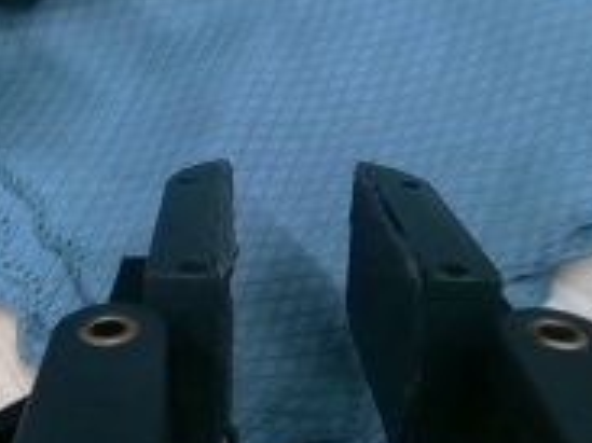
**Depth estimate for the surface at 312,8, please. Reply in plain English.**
The camera is 14.3 centimetres from the surface at 312,8.

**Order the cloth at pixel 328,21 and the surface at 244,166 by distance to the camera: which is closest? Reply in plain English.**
Should be the surface at 244,166.

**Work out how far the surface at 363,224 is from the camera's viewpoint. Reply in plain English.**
The depth is 8.9 centimetres.

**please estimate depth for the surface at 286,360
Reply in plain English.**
The camera is 10.1 centimetres from the surface at 286,360.

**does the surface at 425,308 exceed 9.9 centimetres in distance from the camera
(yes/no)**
No

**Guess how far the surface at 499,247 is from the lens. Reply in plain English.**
It's 11.1 centimetres away.

